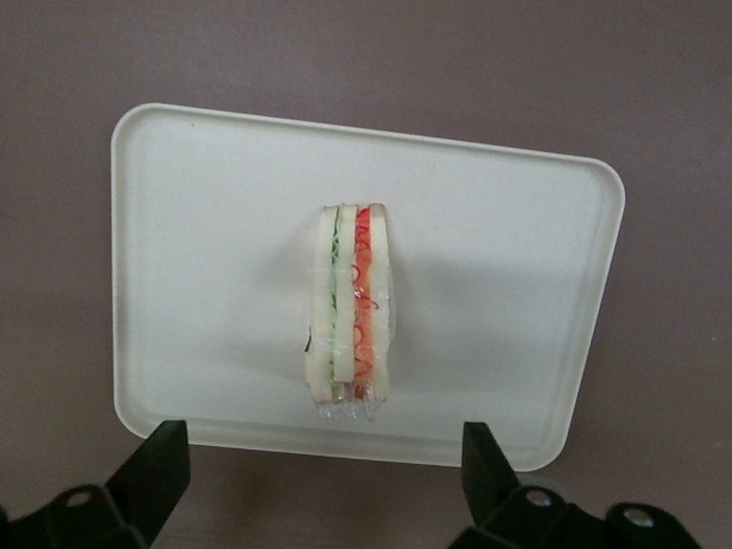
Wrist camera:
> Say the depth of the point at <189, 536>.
417 millimeters.
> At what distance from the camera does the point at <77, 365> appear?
About 376 millimeters from the camera.
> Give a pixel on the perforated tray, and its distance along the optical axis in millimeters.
This photo doesn't show any perforated tray.
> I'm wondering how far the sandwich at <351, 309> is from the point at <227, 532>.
Straight line: 268 millimeters.
